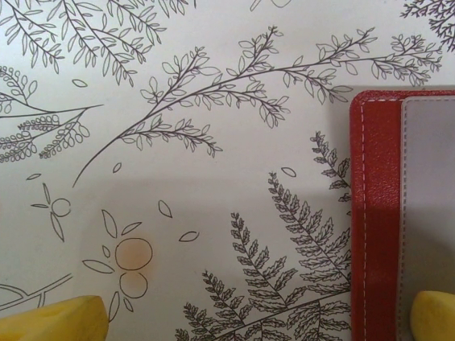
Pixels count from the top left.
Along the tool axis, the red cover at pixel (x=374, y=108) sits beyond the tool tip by 2.5cm.
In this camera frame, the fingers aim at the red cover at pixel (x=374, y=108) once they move up.
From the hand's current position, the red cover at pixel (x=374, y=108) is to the right.
